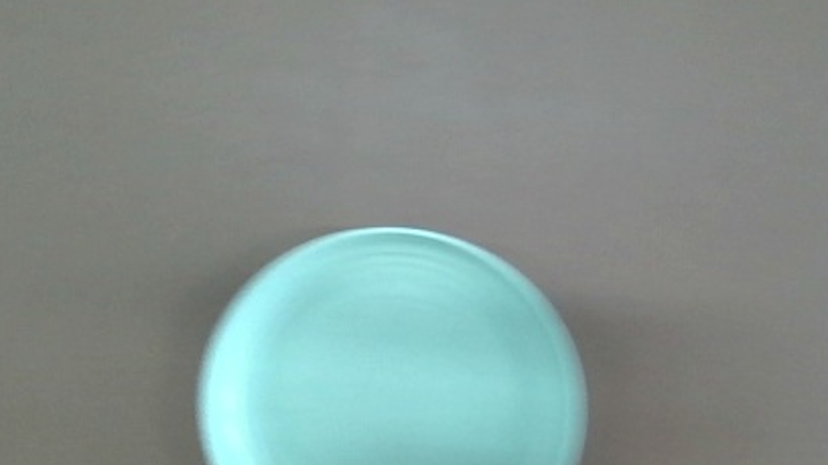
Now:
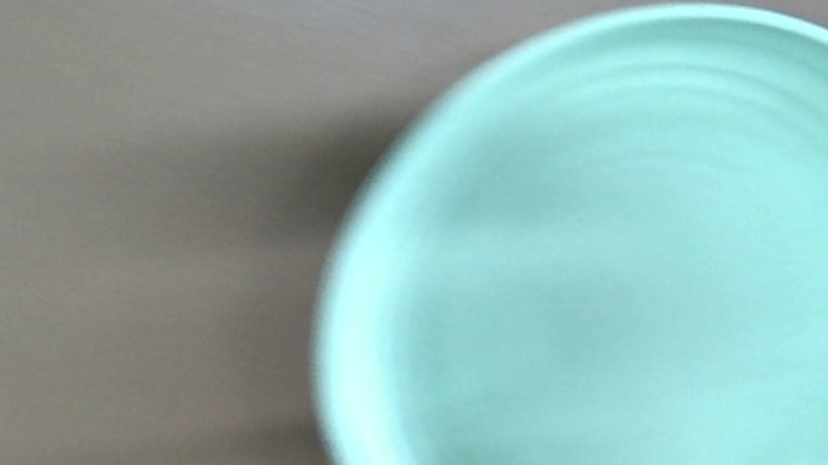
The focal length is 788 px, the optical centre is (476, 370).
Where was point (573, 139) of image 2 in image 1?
[381, 284]
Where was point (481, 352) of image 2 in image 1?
[312, 387]
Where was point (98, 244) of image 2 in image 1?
[115, 280]
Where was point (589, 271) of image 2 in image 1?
[379, 356]
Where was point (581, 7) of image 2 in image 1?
[399, 220]
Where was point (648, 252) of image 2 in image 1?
[413, 353]
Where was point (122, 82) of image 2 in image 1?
[154, 202]
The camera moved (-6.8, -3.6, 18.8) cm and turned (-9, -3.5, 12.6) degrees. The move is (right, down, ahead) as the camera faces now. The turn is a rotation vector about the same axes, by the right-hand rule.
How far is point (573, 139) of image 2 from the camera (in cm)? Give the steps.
Match in image 1: (381, 284)
Lens distortion: small
Without the rotation = (381, 284) rotated by (9, 3.5, -12.6) degrees = (397, 176)
Shift in x = 397 − 573 = -176 px
Pixels from centre = 397 − 476 = -79 px
Depth = (focal length × move right − pixels from centre × move ahead) / shift = (788 × (-6.8) − (-79) × 18.8) / (-176) = (-5358.4 − (-1485.2)) / (-176) = -3873.2 / (-176) = 22.0 cm
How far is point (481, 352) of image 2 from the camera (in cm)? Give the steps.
Match in image 1: (312, 387)
Lens distortion: small
Without the rotation = (312, 387) rotated by (9, 3.5, -12.6) degrees = (355, 294)
Shift in x = 355 − 481 = -126 px
Pixels from centre = 355 − 476 = -121 px
Depth = (focal length × move right − pixels from centre × move ahead) / shift = (788 × (-6.8) − (-121) × 18.8) / (-126) = (-5358.4 − (-2274.8)) / (-126) = -3083.6 / (-126) = 24.5 cm
